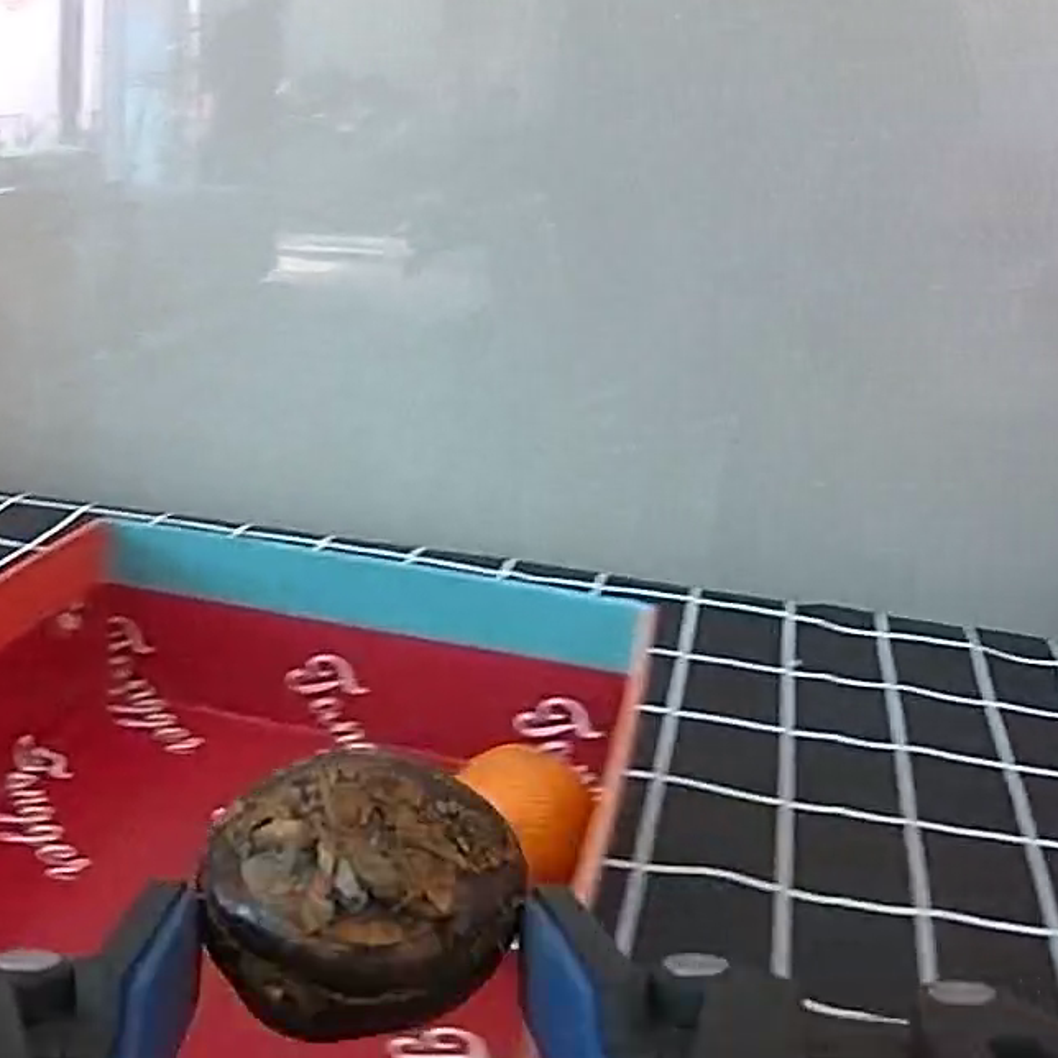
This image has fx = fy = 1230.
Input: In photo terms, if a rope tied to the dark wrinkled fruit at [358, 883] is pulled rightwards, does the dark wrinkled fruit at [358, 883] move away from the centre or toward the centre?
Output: Toward the centre.
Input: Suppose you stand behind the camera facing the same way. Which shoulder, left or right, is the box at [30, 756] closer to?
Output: Left.
